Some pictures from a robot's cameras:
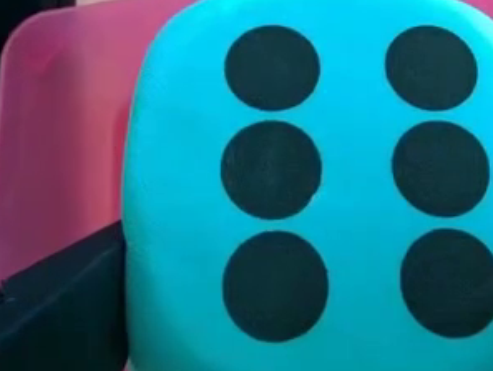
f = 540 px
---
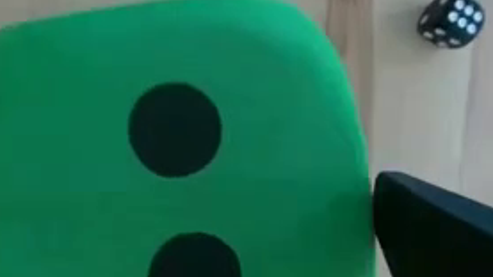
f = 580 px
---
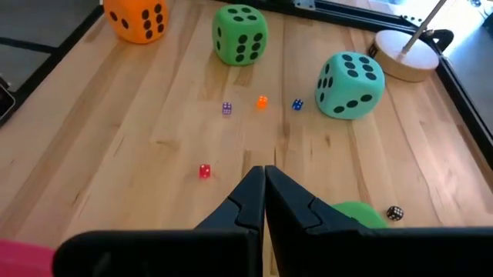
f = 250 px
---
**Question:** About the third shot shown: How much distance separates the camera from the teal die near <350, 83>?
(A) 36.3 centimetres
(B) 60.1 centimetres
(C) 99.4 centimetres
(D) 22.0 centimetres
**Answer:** A

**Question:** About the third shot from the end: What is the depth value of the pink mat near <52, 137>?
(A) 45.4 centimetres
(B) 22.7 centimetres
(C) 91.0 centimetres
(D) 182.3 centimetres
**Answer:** B

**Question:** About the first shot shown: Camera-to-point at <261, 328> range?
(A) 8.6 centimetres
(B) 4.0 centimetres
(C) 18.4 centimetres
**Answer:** A

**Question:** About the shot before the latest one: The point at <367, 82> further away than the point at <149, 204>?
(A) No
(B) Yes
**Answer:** B

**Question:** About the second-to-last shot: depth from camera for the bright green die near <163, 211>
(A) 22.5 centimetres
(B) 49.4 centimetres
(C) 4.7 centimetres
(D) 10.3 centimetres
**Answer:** D

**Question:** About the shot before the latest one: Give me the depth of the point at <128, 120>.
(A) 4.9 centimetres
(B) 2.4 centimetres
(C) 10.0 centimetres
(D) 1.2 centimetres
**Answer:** C

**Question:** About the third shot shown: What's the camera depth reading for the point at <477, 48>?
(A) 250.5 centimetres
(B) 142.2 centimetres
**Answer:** A

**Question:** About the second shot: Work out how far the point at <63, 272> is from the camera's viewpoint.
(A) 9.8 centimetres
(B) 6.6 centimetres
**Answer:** A

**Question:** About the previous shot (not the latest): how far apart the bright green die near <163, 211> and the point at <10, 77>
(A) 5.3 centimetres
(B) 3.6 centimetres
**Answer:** B

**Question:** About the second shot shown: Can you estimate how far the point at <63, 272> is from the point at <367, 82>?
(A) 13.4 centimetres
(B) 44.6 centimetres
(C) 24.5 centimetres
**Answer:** A

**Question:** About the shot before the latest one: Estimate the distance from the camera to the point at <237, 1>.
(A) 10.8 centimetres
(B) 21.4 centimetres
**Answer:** A

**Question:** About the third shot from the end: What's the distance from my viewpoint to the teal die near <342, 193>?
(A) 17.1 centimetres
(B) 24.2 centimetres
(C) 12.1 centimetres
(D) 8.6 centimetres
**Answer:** D

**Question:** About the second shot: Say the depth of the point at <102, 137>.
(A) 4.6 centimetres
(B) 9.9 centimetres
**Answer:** B

